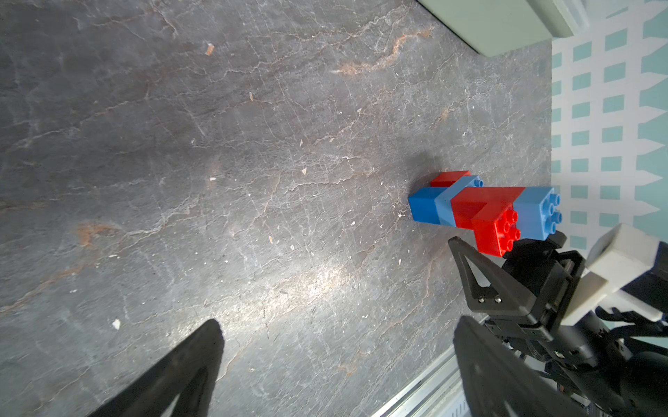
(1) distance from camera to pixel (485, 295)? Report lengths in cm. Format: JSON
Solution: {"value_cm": 24.6}
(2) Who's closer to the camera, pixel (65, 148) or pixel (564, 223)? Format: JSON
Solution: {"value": "pixel (65, 148)"}
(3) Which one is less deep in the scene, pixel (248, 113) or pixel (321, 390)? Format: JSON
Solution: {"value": "pixel (248, 113)"}
